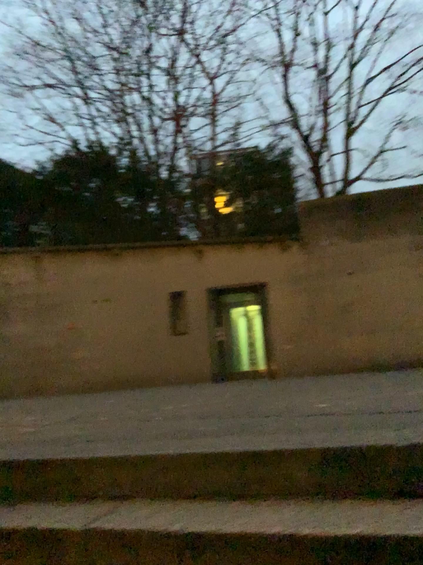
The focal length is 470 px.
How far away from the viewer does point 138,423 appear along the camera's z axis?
3.49 metres

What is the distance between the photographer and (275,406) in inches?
158

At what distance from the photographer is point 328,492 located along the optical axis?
1549 mm

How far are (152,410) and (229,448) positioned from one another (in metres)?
2.45

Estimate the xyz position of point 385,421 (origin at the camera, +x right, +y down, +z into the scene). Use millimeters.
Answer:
(652, 540, 1756)

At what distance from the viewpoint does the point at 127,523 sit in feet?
4.95

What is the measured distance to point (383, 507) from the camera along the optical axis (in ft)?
4.44

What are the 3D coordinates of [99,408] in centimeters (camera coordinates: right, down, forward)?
(-107, 127, 453)

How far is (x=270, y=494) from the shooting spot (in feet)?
5.29

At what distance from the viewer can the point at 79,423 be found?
393 cm

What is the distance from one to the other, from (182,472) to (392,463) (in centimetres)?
74

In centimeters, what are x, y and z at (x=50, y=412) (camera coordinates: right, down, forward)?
(-150, 127, 441)

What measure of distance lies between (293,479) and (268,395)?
9.13 feet

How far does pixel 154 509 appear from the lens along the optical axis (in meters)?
1.55

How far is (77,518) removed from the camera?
5.19ft
